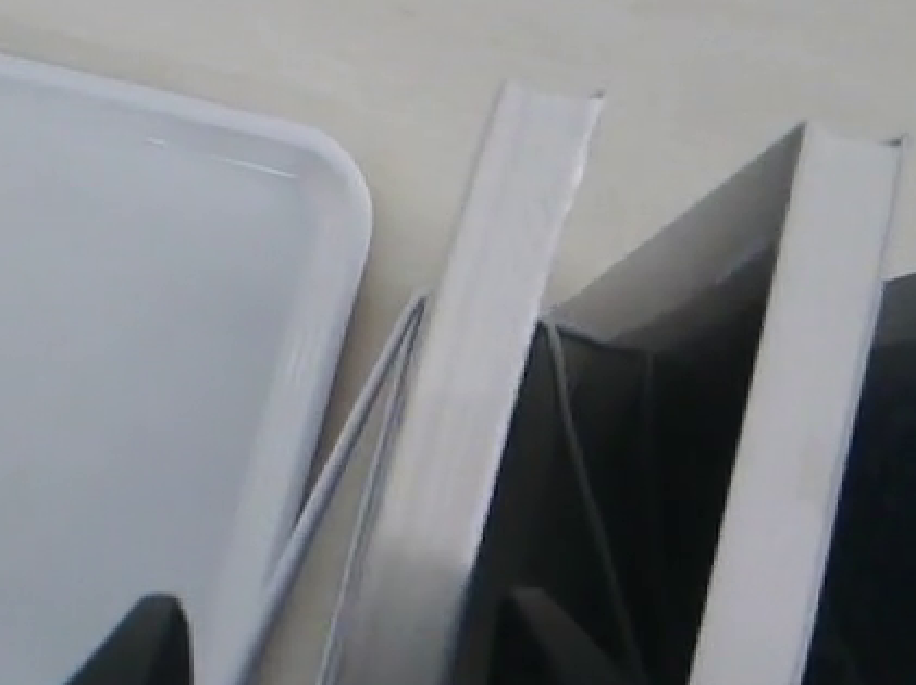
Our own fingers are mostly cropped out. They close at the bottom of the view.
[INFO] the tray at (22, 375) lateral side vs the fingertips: Left.
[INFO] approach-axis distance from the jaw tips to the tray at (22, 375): 22.5 centimetres.
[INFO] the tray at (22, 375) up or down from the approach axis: Down.
